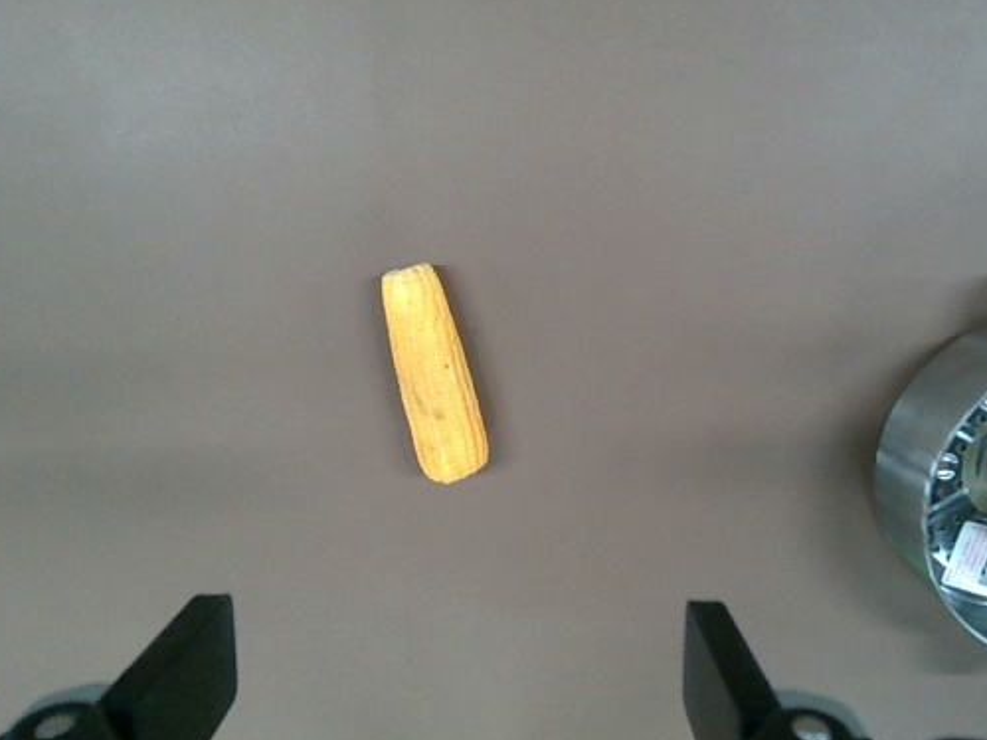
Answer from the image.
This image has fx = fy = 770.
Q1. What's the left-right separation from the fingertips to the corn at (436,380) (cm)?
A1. left: 4.0 centimeters

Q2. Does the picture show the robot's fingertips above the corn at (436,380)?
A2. no

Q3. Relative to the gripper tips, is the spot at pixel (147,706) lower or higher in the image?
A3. lower

